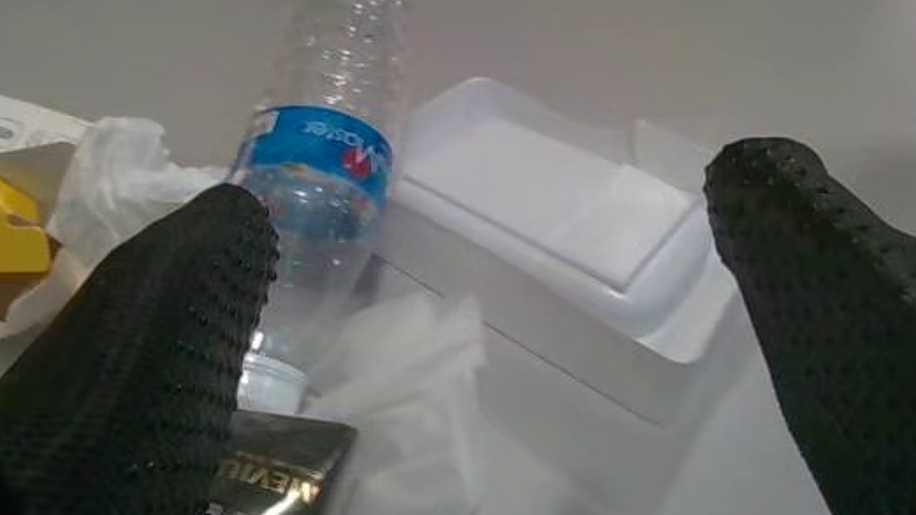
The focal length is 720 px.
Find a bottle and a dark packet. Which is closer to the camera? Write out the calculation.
Bottle: pixel (319, 148), depth: about 23.0 cm
Dark packet: pixel (276, 500), depth: about 16.7 cm
Compare the depths: 16.7 < 23.0
Answer: dark packet
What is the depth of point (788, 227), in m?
0.083
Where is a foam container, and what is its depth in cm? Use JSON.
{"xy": [549, 215], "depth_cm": 25.5}
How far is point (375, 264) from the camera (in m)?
0.273
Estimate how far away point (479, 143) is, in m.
0.291
